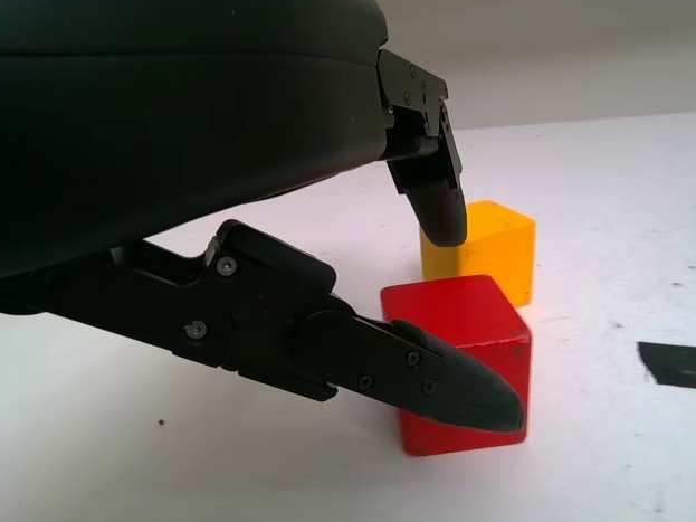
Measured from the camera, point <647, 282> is 9.6 inches away.
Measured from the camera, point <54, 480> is 7.1 inches away.
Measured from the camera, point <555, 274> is 10.5 inches away.
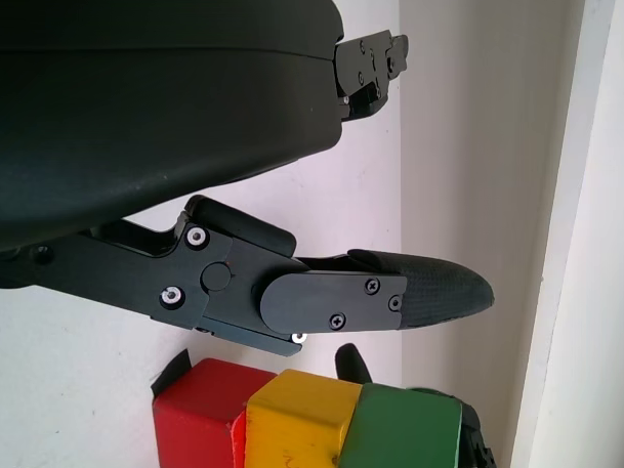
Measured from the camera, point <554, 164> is 18.9 inches away.
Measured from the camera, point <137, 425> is 7.4 inches away.
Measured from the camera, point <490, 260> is 21.9 inches away.
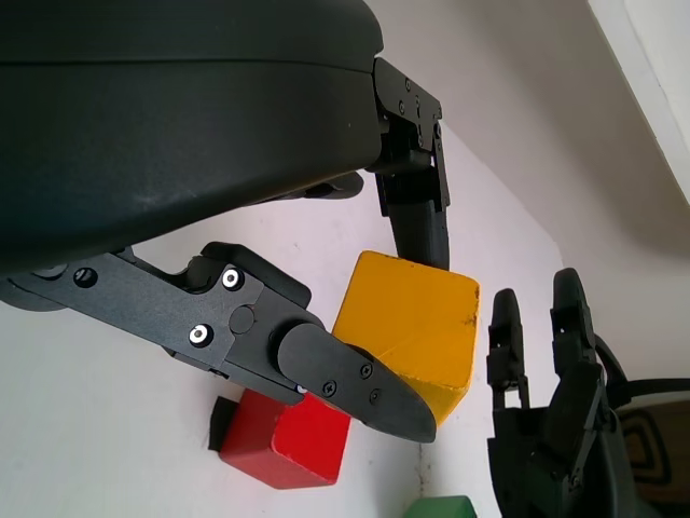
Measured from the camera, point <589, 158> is 23.4 inches away.
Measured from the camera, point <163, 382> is 8.5 inches away.
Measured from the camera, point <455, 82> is 21.6 inches away.
